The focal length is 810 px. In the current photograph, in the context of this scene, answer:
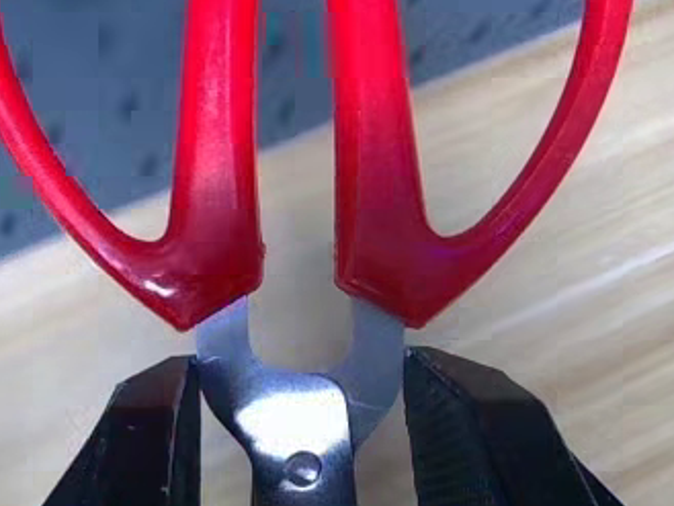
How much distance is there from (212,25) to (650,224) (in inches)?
7.98

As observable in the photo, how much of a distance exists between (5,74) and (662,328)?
199 mm

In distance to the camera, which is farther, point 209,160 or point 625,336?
point 625,336

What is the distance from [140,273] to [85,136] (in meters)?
0.157

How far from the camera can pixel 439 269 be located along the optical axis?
0.317ft

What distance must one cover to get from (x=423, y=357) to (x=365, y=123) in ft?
0.090

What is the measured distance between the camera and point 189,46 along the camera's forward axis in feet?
0.298

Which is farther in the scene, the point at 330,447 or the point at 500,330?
the point at 500,330

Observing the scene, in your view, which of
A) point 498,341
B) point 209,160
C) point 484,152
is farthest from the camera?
point 484,152

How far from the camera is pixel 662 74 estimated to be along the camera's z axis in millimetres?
296

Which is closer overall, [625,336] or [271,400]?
[271,400]

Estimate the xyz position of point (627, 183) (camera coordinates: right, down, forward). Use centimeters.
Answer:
(9.0, -2.1, 26.9)

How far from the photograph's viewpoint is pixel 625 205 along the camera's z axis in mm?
264

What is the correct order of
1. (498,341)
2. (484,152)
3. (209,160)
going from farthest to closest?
(484,152) → (498,341) → (209,160)

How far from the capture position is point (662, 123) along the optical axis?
0.928 feet

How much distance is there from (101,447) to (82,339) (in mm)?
178

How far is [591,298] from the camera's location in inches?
9.67

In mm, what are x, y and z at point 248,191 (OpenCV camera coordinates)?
(-10, -7, 92)

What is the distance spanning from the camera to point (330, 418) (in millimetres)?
95

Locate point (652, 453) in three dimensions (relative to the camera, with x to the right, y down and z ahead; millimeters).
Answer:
(81, 52, 217)

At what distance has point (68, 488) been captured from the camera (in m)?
0.071

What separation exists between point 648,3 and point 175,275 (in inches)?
10.93

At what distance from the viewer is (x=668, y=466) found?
0.215 metres
